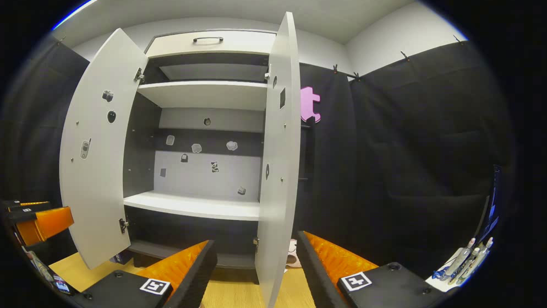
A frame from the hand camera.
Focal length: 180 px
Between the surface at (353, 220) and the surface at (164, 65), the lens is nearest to the surface at (164, 65).
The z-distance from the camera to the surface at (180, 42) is 501 millimetres.
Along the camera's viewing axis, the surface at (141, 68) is 439 millimetres out.
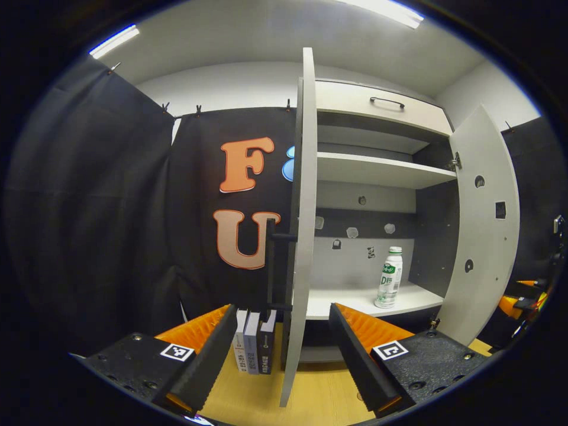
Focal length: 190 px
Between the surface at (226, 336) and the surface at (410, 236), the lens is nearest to the surface at (226, 336).
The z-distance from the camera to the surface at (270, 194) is 905 millimetres.
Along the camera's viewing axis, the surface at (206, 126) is 971 millimetres out.
